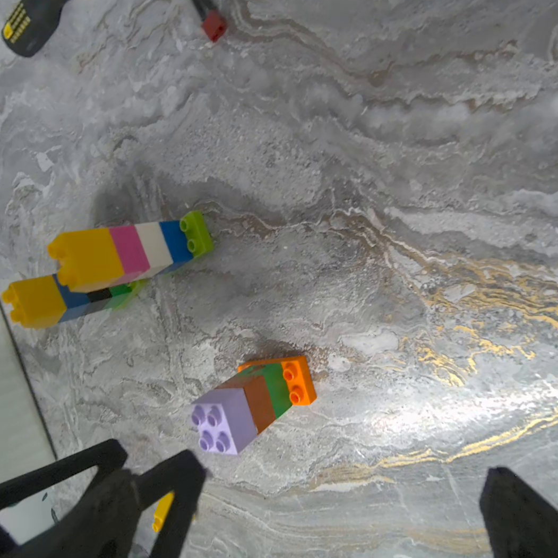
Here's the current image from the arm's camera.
**Is the yellow brick seen at [85, 252] less than 39 cm from the gripper's fingertips?**
yes

